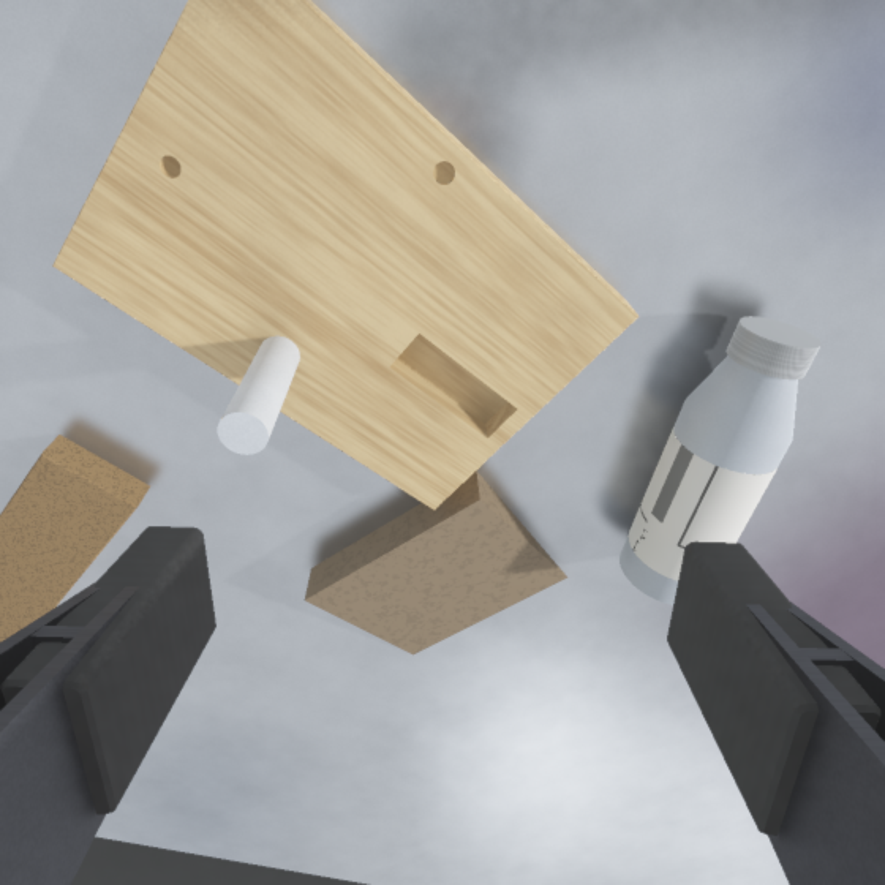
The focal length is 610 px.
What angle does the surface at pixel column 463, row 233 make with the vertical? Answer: ~90°
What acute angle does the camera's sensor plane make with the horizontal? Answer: ~33°
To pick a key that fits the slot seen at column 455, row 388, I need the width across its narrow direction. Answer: ~2 centimetres
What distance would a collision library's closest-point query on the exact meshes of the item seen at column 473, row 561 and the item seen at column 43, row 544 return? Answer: ~9 centimetres
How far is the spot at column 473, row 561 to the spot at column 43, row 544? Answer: ~21 centimetres
